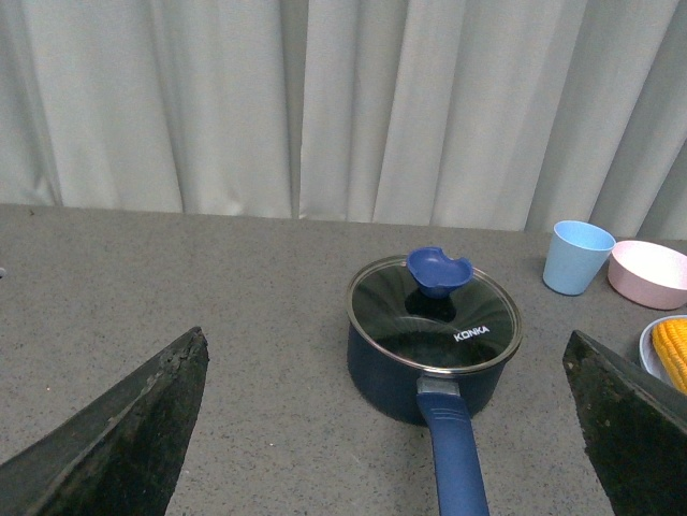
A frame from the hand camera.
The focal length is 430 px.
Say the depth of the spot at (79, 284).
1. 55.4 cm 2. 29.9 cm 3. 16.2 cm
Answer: 1.
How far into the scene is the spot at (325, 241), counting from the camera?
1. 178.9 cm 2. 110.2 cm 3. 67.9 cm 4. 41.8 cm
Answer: 3.
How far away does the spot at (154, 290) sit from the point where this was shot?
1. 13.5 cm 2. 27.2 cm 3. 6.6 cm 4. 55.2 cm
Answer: 4.
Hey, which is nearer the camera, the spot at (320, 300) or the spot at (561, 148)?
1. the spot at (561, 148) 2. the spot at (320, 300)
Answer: 2.
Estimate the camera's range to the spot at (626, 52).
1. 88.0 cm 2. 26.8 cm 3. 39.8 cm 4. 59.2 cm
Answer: 4.
